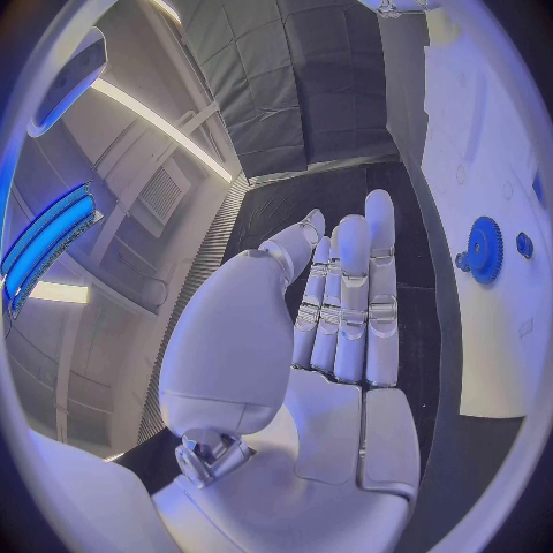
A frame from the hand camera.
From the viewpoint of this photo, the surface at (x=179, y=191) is 1.70 m away.
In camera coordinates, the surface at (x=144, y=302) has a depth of 1.38 m.
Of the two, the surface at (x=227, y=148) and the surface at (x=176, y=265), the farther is the surface at (x=227, y=148).
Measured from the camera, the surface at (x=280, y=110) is 0.76 m away.
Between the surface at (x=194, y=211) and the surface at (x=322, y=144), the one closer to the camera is the surface at (x=322, y=144).
